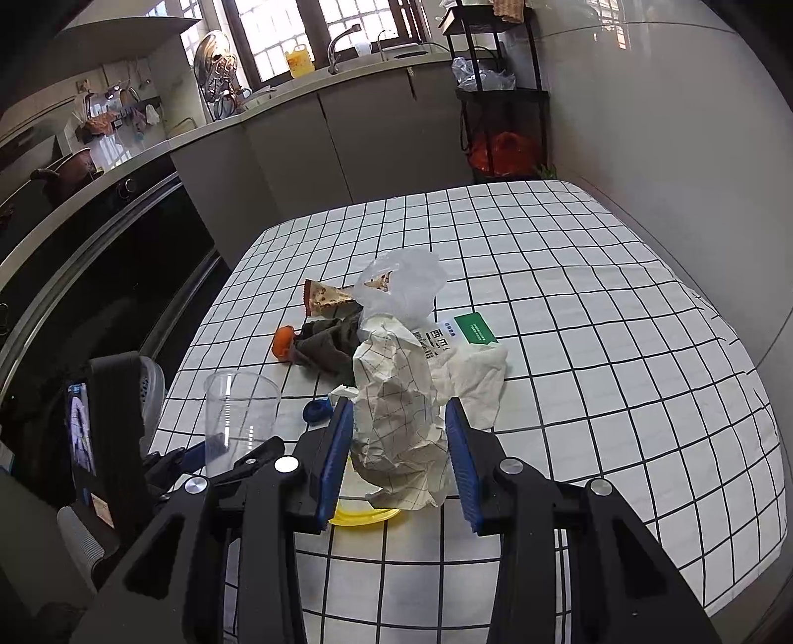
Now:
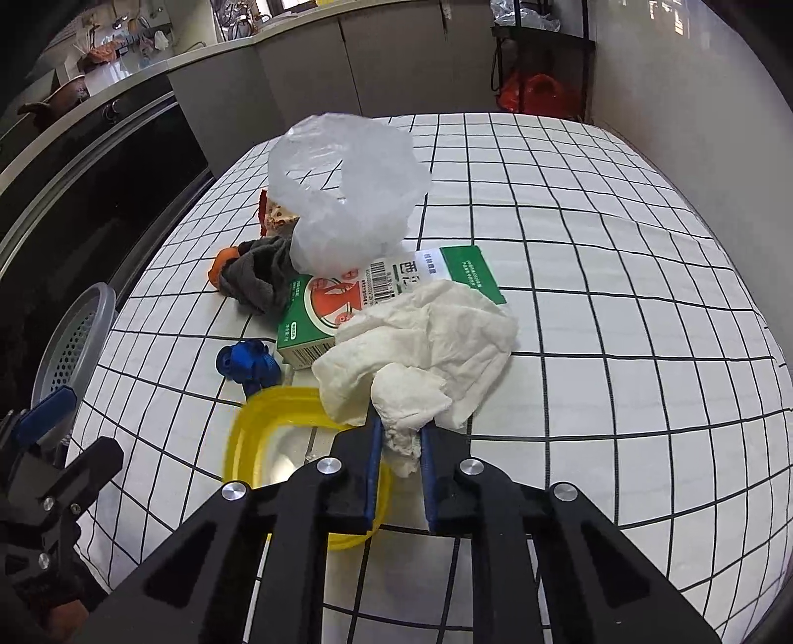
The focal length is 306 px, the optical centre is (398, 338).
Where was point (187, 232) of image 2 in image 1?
[225, 312]
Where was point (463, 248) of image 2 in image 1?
[469, 316]
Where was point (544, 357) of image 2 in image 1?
[532, 378]
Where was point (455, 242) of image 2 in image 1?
[461, 310]
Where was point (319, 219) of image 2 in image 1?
[377, 307]
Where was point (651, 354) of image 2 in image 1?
[607, 362]
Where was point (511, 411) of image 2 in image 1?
[513, 413]
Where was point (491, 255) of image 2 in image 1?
[487, 316]
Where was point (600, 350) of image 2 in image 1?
[569, 366]
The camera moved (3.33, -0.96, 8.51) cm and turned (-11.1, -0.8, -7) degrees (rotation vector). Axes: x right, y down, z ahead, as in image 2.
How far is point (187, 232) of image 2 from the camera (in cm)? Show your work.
In image 1: (225, 312)
Lens distortion: too large to triangulate
Depth ≈ 32.1 cm
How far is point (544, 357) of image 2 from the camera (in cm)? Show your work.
In image 1: (532, 378)
Lens distortion: too large to triangulate
Depth ≈ 15.2 cm
